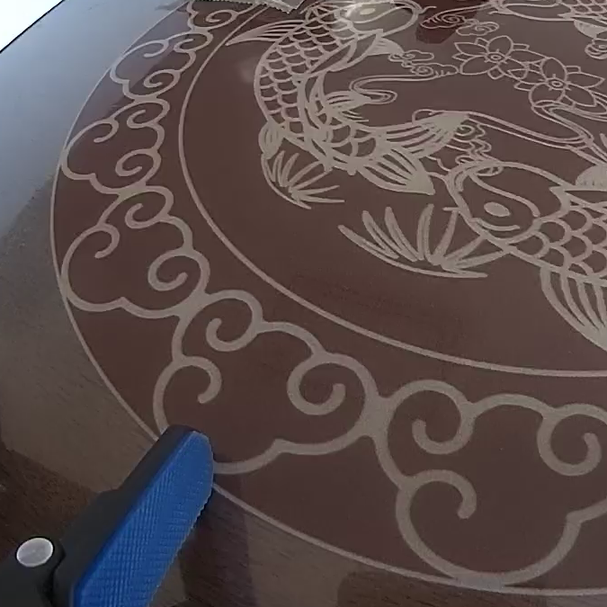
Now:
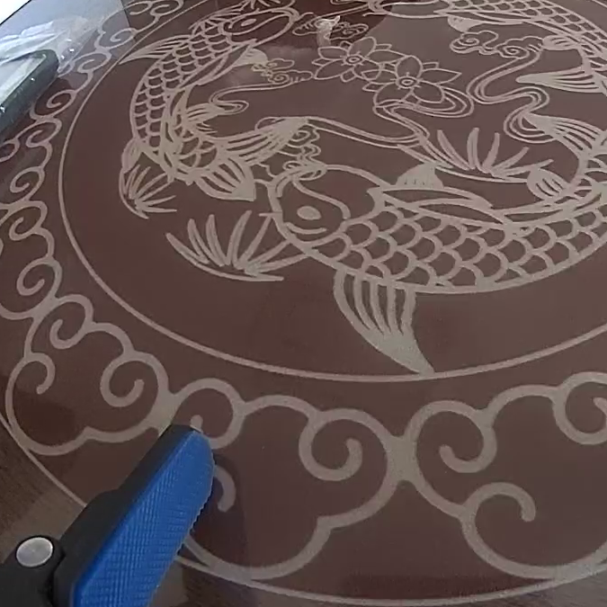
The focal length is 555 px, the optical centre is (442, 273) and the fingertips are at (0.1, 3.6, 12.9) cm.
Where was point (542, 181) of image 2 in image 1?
out of view
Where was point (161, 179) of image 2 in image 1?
[316, 167]
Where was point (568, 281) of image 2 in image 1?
out of view
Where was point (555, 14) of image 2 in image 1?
out of view
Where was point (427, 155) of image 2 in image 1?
[597, 157]
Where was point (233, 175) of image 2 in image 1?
[402, 167]
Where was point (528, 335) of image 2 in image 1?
out of view
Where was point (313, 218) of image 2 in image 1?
[503, 215]
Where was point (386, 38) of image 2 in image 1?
[520, 38]
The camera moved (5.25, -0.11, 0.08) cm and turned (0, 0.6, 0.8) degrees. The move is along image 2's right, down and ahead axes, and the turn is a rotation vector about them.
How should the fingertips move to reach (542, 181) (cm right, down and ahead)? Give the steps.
Match in image 1: out of view, so can't triangulate
Depth ≈ 16.6 cm
Right of the camera = (x − centre x) × depth / focal length = (542 − 442) × 16.6 / 555 = 3.0 cm
Down from the camera = (y − centre y) × depth / focal length = (181 − 273) × 16.6 / 555 = -2.8 cm
From the fingertips = (right, down, depth) − fingertips = (3.0, -2.8, 16.6) − (0.1, 3.6, 12.9) = (2.9, -6.4, 3.7) cm
Would closing now pinch that exact spot? no
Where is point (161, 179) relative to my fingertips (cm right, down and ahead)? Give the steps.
Match in image 1: (316, 167)
Lens distortion: too large to triangulate
Depth ≈ 16.8 cm
Right of the camera ≈ -9.5 cm
Down from the camera ≈ -3.2 cm
From the fingertips = (right, down, depth) − fingertips = (-9.5, -3.2, 16.8) − (0.1, 3.6, 12.9) = (-9.6, -6.8, 3.9) cm
Would closing now pinch that exact spot? no
